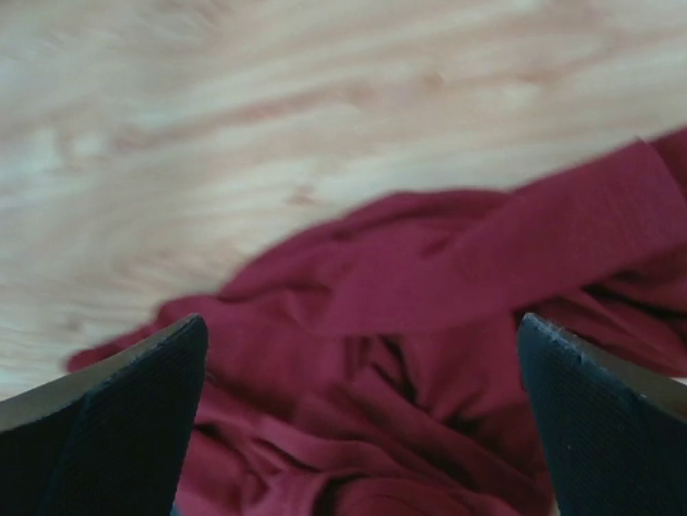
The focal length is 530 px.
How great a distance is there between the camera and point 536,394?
0.451 ft

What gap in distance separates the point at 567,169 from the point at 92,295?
0.391 metres

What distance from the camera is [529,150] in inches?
10.72

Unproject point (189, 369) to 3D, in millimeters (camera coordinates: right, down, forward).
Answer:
(-39, 29, 138)

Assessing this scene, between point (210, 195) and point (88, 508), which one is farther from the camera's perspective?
point (210, 195)

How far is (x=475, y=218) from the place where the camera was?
25.2cm

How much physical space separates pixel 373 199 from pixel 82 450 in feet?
0.811

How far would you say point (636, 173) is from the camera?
214 millimetres

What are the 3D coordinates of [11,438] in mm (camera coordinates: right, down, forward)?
(-44, 24, 72)

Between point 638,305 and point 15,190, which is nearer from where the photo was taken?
point 638,305

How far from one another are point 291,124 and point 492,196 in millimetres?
160

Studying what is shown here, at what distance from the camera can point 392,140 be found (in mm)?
316

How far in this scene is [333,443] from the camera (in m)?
0.260

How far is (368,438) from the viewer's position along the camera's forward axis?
0.873 feet

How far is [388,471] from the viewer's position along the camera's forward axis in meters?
0.245

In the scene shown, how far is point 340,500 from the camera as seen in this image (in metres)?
0.223

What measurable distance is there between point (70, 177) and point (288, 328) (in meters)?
0.291

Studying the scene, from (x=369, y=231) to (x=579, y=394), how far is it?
0.182m

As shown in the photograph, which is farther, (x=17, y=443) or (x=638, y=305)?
(x=638, y=305)

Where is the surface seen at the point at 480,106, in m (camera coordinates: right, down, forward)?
(0.075, -0.083, 0.288)

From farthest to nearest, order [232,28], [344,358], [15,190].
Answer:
[15,190] → [232,28] → [344,358]

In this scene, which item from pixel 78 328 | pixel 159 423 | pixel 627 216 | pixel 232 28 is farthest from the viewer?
pixel 78 328

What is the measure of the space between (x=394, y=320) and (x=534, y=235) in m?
0.077
